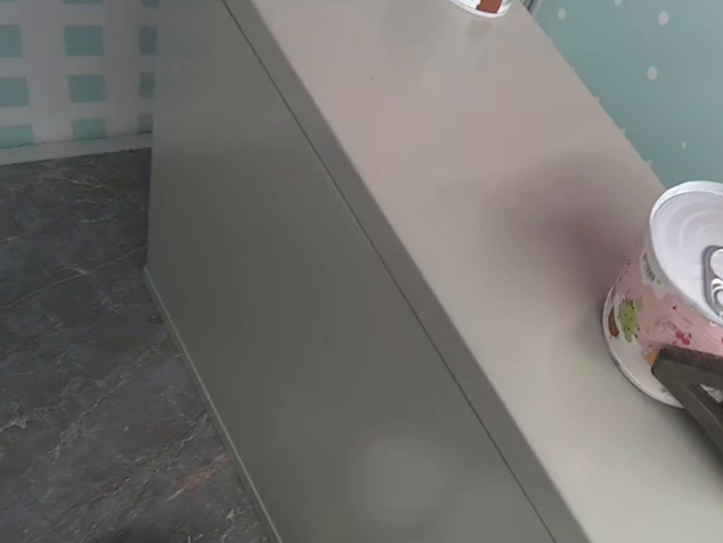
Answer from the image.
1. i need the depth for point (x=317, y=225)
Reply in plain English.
Close to 31.7cm.
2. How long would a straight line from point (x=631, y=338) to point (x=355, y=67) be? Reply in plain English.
The distance is about 18.7cm.
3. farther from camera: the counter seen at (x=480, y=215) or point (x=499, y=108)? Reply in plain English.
Farther: point (x=499, y=108)
